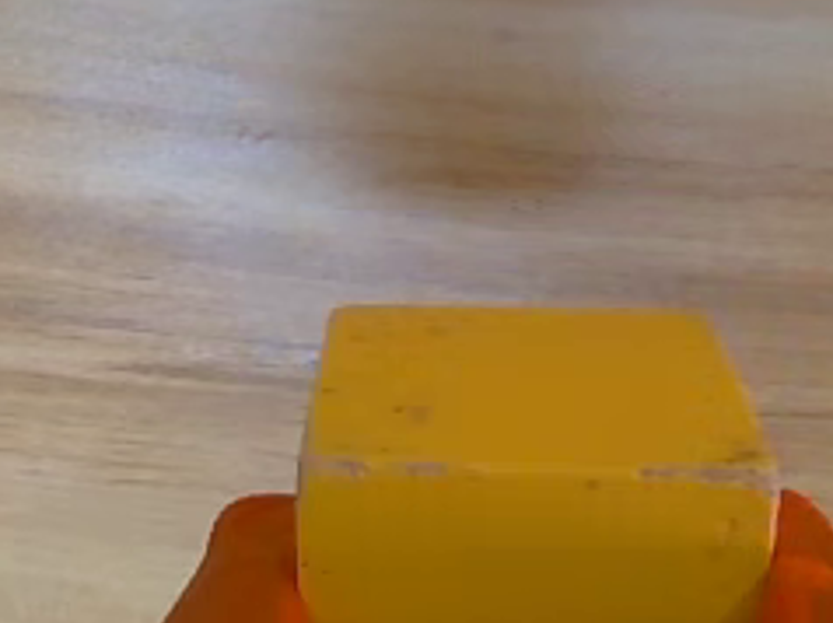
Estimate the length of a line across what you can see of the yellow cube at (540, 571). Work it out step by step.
True size: about 4.1 cm
Edges: (302, 568), (760, 574)
Size in the image = sqrt((760 - 302)^2 + (574 - 568)^2) = 458 px
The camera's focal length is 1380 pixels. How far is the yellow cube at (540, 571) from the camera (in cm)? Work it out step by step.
Distance from the camera = focal length * true size / size in the image = 1380 * 4.1 / 458 = 12.4 cm
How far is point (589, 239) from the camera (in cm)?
21.8
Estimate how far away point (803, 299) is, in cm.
22.5
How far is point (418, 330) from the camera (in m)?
0.141
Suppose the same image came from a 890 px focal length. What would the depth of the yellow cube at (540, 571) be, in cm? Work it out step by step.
Distance from the camera = focal length * true size / size in the image = 890 * 4.1 / 458 = 8.0 cm
